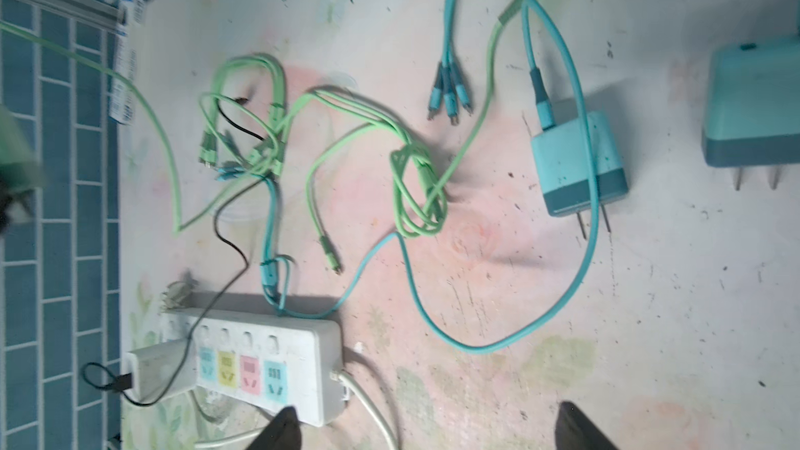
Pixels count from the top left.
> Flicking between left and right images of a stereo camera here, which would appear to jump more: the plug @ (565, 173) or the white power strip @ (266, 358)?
the plug
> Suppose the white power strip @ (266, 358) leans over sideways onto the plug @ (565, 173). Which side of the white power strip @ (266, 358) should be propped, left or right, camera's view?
right
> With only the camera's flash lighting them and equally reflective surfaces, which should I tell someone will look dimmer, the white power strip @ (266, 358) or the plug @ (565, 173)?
the white power strip
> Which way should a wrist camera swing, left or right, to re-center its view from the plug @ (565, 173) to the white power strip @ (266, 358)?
left
